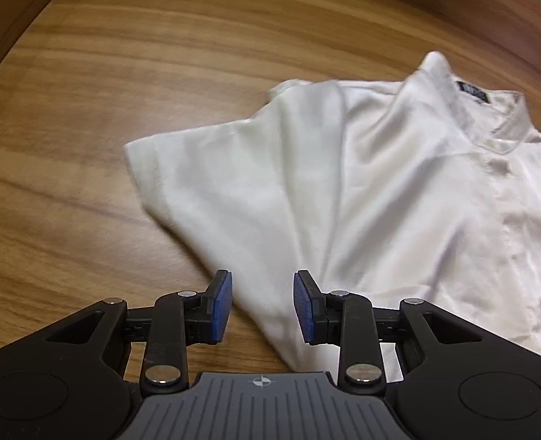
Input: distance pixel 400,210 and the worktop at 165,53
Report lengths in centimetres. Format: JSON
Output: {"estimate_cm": 23.0}
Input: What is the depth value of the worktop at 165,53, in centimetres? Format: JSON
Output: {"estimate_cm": 25.7}
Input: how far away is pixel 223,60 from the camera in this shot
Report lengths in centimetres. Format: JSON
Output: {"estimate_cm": 26.6}
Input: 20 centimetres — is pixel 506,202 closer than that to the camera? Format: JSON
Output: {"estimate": false}
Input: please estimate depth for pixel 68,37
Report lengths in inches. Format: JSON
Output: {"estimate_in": 9.6}
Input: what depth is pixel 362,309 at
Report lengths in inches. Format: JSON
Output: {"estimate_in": 3.7}
